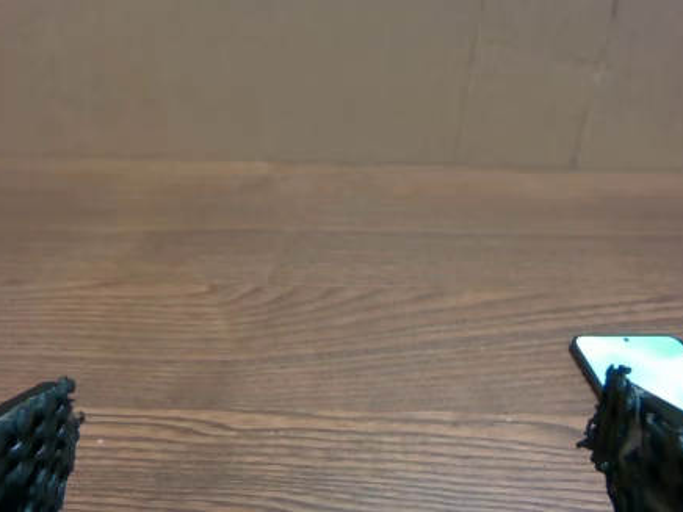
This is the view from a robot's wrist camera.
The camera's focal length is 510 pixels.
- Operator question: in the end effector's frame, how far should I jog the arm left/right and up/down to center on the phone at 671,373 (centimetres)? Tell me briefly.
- Go 22cm to the right and 15cm down.
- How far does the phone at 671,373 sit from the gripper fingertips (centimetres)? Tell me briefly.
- 32cm, roughly.
